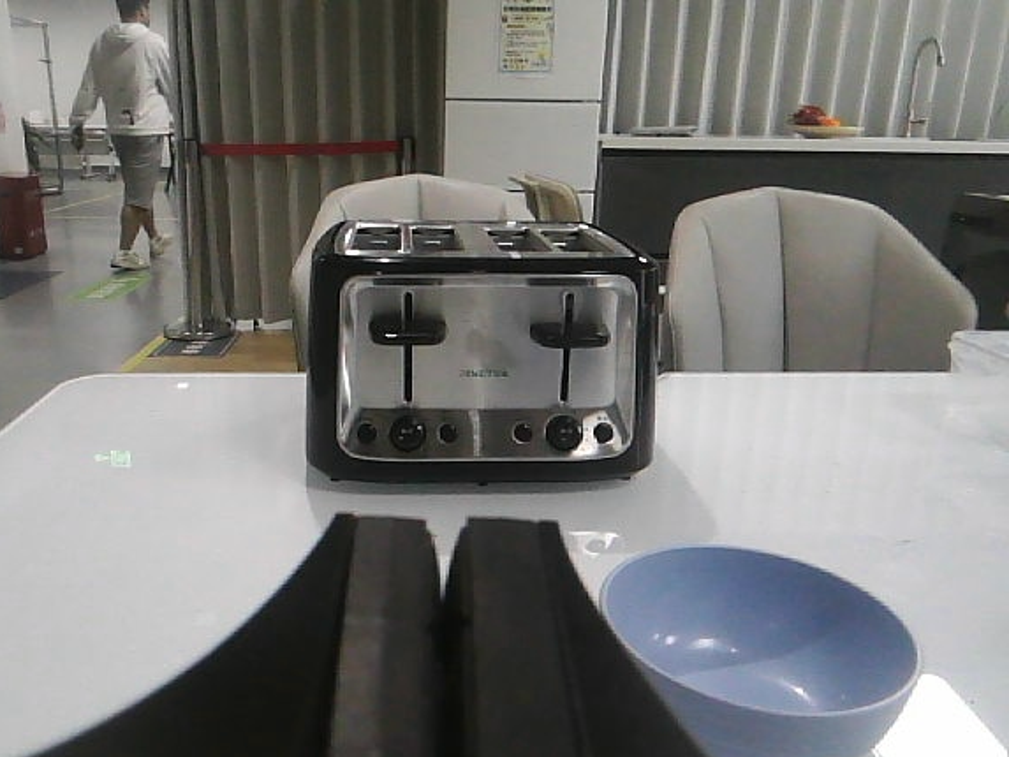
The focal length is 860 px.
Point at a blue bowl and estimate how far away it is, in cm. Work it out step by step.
Position in the image: (780, 664)
Opposite edges: (666, 550), (866, 750)
Apparent size = sqrt((866 - 666)^2 + (750 - 550)^2) = 283 px
Physical size ≈ 13.3 cm
Distance from the camera = focal length * physical size / apparent size = 860 * 13.3 / 283 = 40.4 cm
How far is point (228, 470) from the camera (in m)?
0.68
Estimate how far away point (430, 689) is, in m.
0.08
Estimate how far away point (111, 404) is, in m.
0.83
